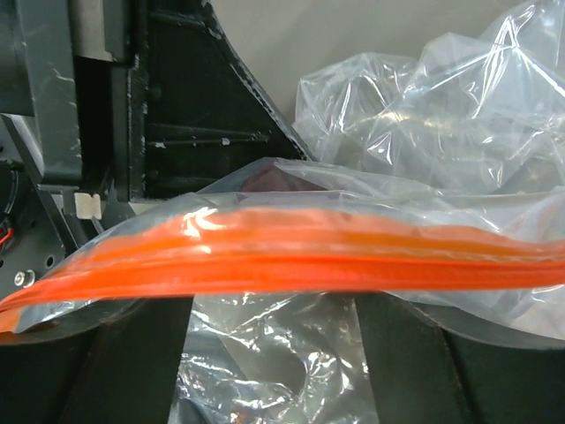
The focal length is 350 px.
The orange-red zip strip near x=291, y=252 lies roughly 2.5 inches from the fingertips.
